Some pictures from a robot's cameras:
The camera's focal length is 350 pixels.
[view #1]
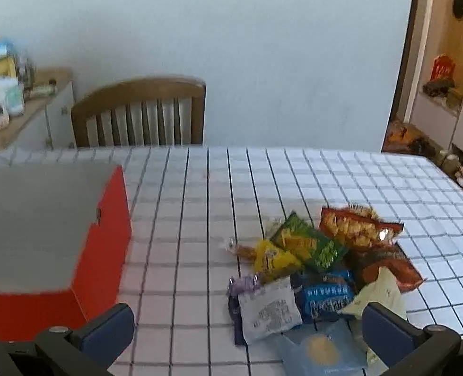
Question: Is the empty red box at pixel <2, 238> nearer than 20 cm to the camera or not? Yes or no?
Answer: No.

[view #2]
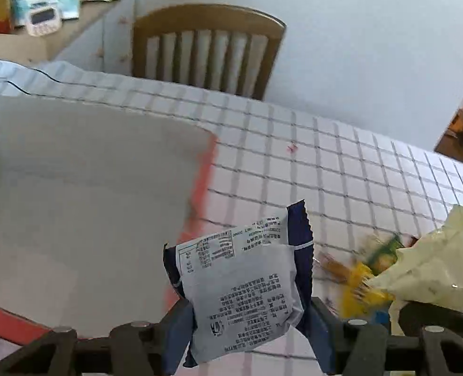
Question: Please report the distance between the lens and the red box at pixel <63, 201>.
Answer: 37.2 cm.

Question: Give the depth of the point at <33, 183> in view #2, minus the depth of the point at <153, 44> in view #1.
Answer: -77.7 cm.

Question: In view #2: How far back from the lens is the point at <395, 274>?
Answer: 15.9 cm.

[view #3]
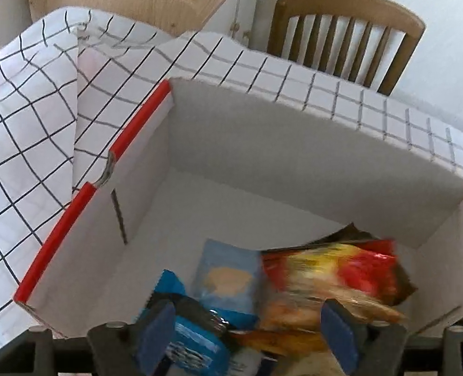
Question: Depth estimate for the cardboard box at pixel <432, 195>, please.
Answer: 27.2 cm.

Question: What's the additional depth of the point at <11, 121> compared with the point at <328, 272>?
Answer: 12.2 cm.

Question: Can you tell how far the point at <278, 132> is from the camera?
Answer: 28.9 cm.

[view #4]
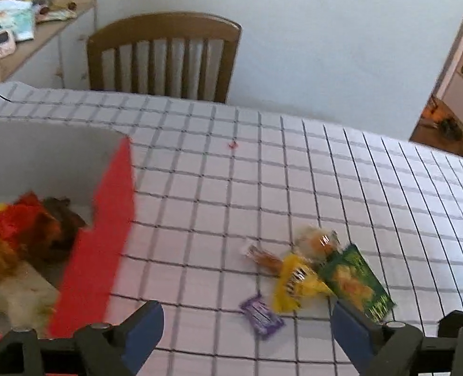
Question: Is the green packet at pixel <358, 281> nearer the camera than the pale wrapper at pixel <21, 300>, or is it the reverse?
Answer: The pale wrapper.

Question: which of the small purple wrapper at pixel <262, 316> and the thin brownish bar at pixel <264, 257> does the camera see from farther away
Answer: The thin brownish bar.

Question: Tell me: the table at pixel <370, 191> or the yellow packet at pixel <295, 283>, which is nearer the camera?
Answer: The yellow packet.

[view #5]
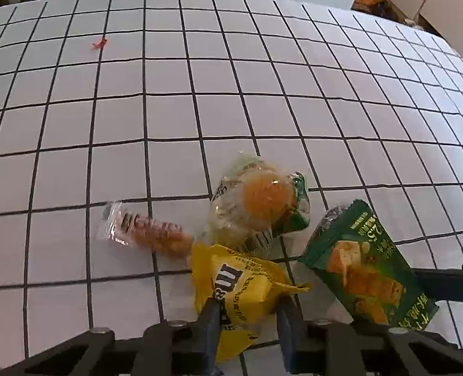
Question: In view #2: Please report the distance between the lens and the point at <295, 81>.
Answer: 122.2 cm.

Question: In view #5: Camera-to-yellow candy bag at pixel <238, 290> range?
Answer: 14.7 cm.

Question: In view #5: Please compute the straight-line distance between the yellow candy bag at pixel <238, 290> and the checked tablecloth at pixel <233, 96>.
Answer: 17.1 cm.

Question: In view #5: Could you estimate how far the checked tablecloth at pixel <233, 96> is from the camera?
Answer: 27.3 cm.

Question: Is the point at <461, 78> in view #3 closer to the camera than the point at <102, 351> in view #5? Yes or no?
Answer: No.

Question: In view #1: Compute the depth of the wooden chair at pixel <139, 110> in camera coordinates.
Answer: 109.8 cm.

